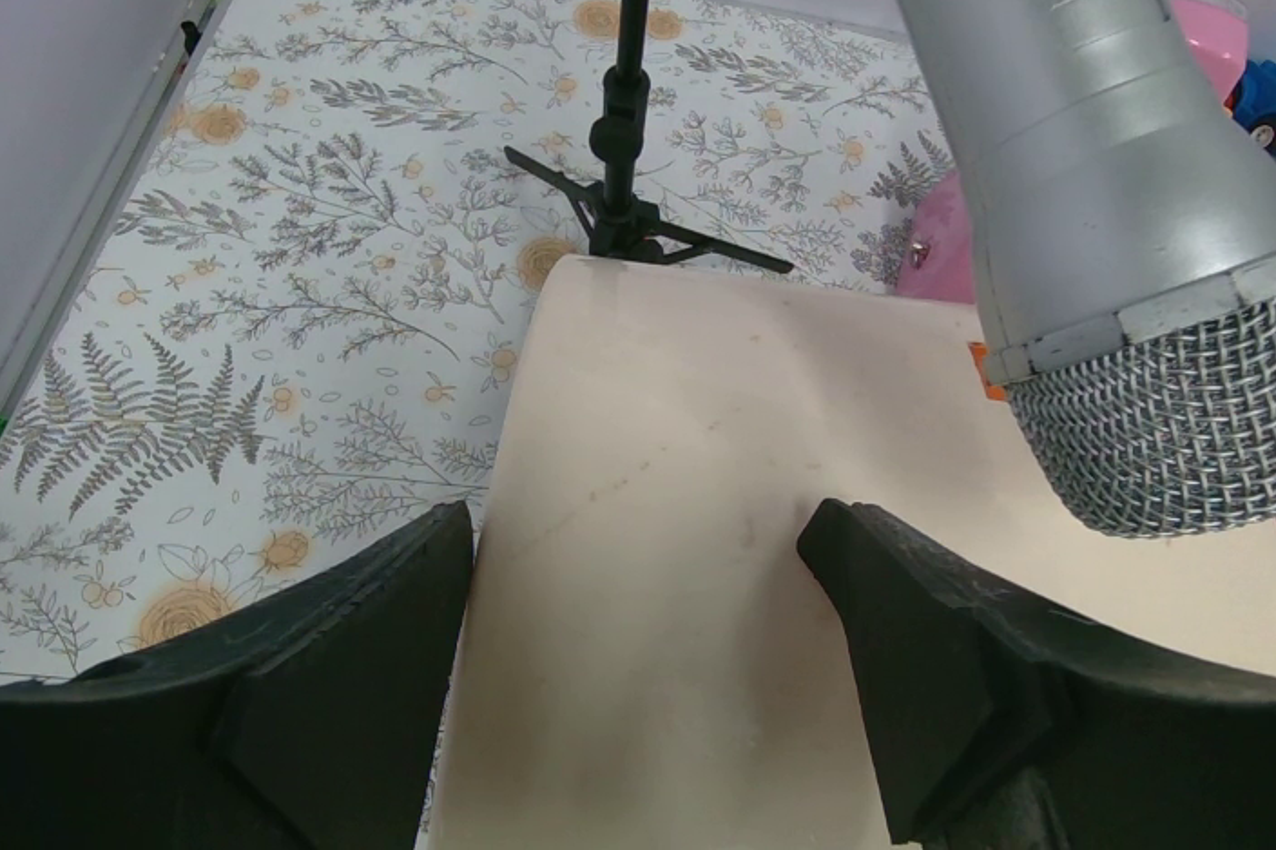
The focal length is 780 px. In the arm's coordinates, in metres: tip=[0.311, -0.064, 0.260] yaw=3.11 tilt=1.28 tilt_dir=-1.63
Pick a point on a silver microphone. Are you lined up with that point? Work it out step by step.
Silver microphone: pixel (1173, 365)
Where the gripper would land if it went straight down: (655, 523)
Gap right in the picture ≈ 0.062 m
Gap up in the picture ≈ 0.006 m
Picture right, in the arm's axes = (cos(yaw), sin(yaw)) = (cos(3.11), sin(3.11)) = (-1.000, 0.032)
Picture up, in the arm's axes = (-sin(yaw), cos(yaw)) = (-0.032, -1.000)
Move = gap right × picture right + gap up × picture up = 0.062 × (-1.000, 0.032) + 0.006 × (-0.032, -1.000) = (-0.062, -0.004) m
Target = tip + move = (0.311, -0.064) + (-0.062, -0.004) = (0.249, -0.068) m
Distance to move = √((-0.062)² + (-0.004)²) = 0.062 m
Lined up (within 0.02 m)? 0.062 ≥ 0.02, so no
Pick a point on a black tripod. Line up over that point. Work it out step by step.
Black tripod: pixel (622, 225)
Where the gripper would land if it went straight down: (655, 523)
Gap right in the picture ≈ 0.001 m
Gap up in the picture ≈ 0.203 m
Picture right, in the arm's axes = (cos(yaw), sin(yaw)) = (cos(3.11), sin(3.11)) = (-1.000, 0.032)
Picture up, in the arm's axes = (-sin(yaw), cos(yaw)) = (-0.032, -1.000)
Move = gap right × picture right + gap up × picture up = 0.001 × (-1.000, 0.032) + 0.203 × (-0.032, -1.000) = (-0.007, -0.203) m
Target = tip + move = (0.311, -0.064) + (-0.007, -0.203) = (0.304, -0.267) m
Distance to move = √((-0.007)² + (-0.203)²) = 0.203 m
Lined up before the move (within 0.02 m)? 0.203 ≥ 0.02, so no
